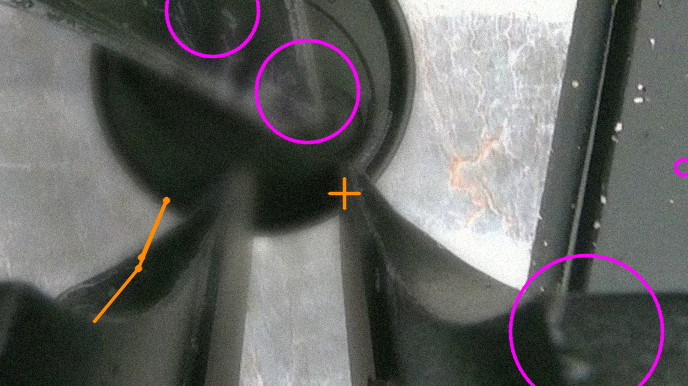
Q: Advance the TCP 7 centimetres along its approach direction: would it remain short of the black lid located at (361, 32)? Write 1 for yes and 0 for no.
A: 0
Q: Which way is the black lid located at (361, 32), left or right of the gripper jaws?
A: right
